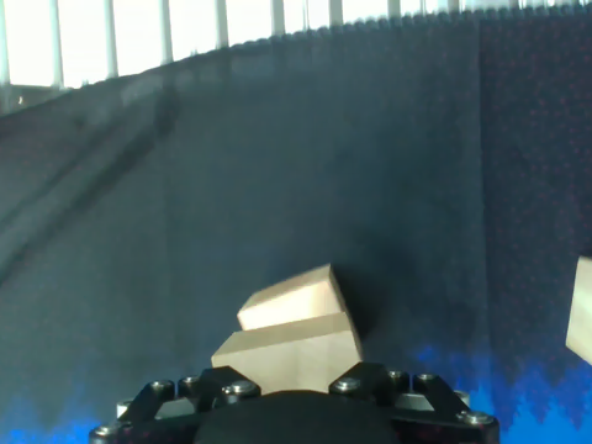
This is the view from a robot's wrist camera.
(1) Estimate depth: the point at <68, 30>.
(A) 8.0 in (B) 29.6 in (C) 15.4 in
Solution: C
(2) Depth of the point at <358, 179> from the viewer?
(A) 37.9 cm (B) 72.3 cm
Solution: A
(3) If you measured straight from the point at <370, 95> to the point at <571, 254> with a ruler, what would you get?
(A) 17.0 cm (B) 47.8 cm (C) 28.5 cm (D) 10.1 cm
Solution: A
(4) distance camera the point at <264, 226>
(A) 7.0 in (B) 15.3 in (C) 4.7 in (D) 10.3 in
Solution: B
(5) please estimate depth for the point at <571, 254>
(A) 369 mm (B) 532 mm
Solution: A
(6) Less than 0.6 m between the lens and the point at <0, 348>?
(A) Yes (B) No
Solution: A
